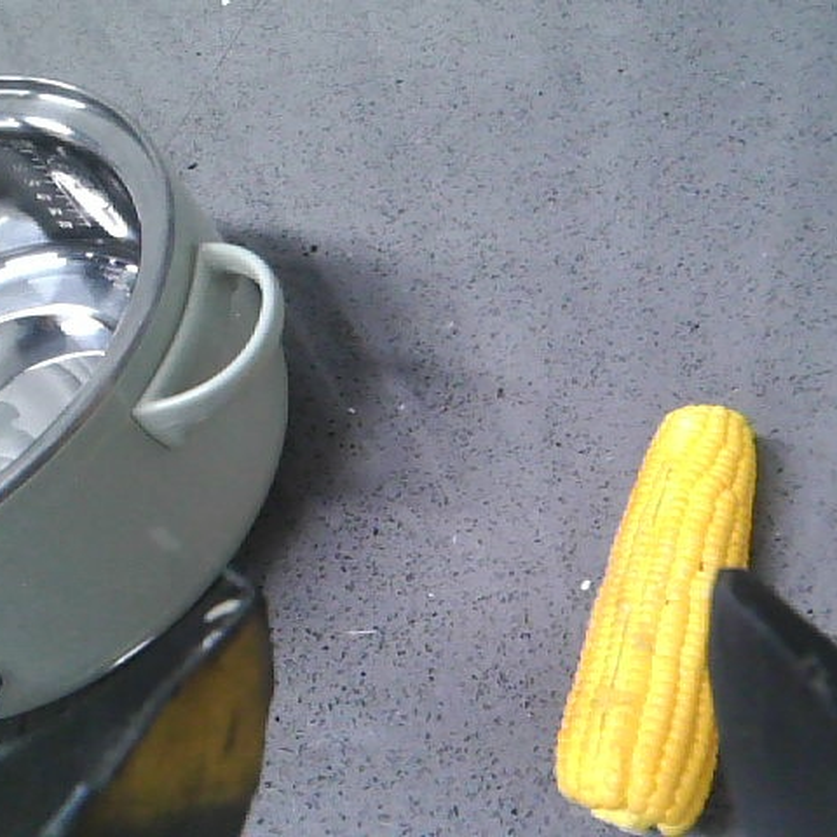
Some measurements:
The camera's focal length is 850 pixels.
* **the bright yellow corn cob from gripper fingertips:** 180 millimetres
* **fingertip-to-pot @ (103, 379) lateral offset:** 117 millimetres to the left
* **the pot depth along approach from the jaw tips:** 156 millimetres
